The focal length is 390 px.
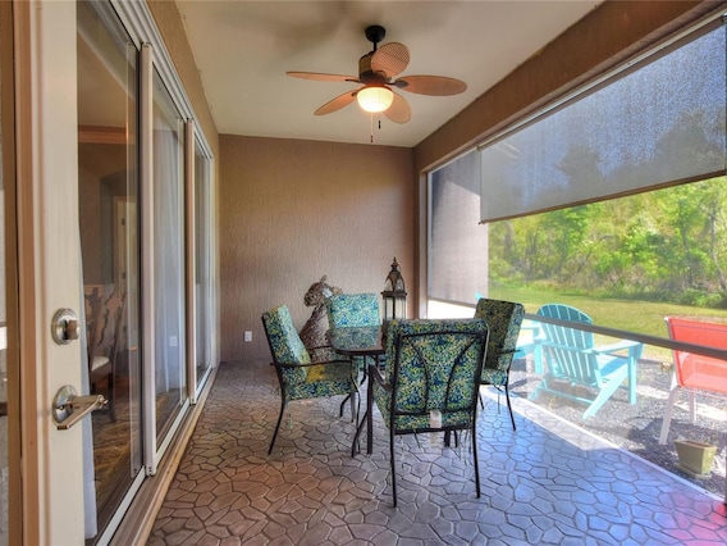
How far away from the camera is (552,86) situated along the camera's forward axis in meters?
2.77

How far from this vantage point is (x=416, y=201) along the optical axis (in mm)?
5280

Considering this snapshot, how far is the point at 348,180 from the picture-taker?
5152mm

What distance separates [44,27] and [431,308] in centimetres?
471

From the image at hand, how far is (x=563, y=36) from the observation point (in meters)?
2.63

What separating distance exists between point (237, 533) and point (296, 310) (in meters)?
3.36

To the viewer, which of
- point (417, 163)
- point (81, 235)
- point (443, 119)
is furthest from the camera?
point (417, 163)

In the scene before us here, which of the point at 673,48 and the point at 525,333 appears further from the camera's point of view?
the point at 525,333

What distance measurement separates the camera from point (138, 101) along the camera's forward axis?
6.34 ft

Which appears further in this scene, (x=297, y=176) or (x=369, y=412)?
(x=297, y=176)

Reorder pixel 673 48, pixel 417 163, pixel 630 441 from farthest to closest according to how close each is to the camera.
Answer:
1. pixel 417 163
2. pixel 630 441
3. pixel 673 48

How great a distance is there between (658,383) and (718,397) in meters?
0.40

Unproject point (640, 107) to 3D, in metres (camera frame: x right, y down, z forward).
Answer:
(1.69, -1.01, 2.28)

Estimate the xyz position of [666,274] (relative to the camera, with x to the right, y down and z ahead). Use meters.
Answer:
(1.87, 0.01, 2.31)

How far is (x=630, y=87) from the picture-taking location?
2.35 m

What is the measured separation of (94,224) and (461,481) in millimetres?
2203

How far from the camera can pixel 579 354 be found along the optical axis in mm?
3003

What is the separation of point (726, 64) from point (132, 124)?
2.92 metres

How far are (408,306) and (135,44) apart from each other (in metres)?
4.23

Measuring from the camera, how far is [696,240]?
2131 millimetres

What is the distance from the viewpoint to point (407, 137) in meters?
4.94

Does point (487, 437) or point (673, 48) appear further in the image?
point (487, 437)

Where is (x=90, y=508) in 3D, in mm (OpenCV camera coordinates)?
(-940, 811, 1381)
